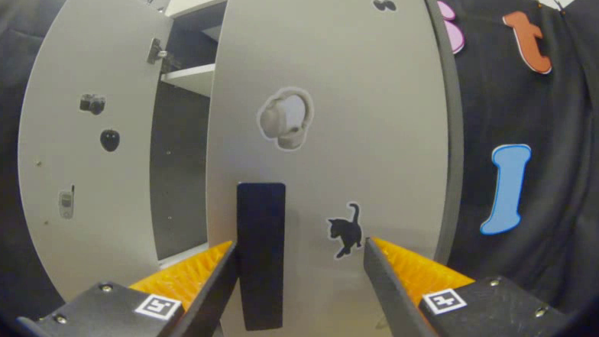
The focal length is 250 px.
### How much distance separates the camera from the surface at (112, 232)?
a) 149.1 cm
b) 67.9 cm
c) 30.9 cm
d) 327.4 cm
c

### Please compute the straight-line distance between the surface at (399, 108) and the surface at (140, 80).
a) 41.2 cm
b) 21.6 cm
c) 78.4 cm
a

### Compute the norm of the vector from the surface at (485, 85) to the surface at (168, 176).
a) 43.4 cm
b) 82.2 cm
b

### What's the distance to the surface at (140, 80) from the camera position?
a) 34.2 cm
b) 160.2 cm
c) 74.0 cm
a

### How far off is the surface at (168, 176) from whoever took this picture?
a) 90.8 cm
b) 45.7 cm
b

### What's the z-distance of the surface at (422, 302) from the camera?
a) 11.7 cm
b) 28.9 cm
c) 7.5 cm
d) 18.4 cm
c

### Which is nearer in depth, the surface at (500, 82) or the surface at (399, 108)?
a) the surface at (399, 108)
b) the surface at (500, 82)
a

